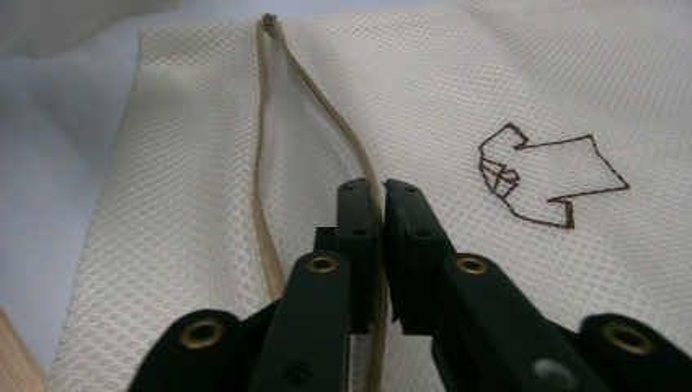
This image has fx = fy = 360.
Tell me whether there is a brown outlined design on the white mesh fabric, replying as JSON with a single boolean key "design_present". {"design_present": true}
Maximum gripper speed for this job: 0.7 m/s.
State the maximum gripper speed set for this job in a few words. 0.7 m/s
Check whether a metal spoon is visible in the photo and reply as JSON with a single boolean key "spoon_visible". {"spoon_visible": false}
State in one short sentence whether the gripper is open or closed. The gripper is closed.
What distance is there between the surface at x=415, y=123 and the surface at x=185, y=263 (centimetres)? That's roughly 12.5cm.
